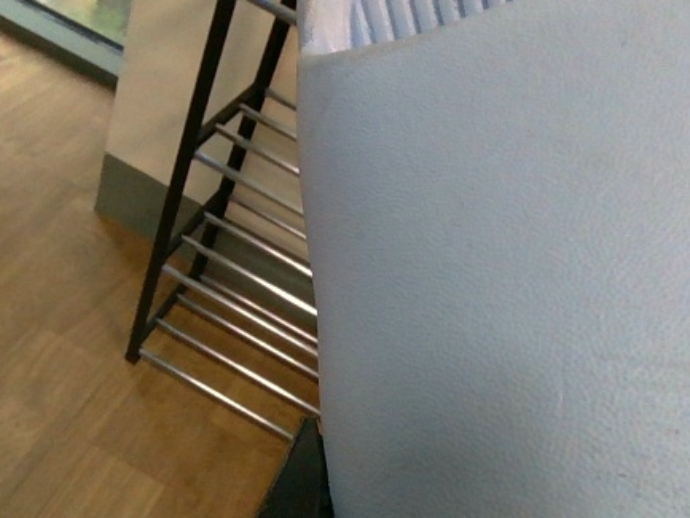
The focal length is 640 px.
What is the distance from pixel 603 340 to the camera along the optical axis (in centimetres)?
6.4

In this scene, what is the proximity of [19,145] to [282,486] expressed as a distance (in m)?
1.039

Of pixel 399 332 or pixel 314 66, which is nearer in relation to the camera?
pixel 399 332

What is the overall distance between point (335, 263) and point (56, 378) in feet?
2.320

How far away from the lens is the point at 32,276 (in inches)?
30.94

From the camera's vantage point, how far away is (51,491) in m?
0.602

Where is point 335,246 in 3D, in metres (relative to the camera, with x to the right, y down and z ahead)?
(-0.001, -0.002, 0.083)

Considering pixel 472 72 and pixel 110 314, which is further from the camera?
pixel 110 314

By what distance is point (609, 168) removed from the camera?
7.0 centimetres

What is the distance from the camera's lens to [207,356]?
2.619 feet

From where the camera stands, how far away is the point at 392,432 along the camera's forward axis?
0.071 metres

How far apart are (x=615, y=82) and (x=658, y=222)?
0.059 ft

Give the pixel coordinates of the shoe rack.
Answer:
[230, 241]

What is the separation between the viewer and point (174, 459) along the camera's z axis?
2.226 feet

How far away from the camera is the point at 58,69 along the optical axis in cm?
116.2

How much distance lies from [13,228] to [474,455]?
89.7 cm

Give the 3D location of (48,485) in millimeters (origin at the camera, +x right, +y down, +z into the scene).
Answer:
(-299, 229, 605)

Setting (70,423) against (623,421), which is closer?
(623,421)
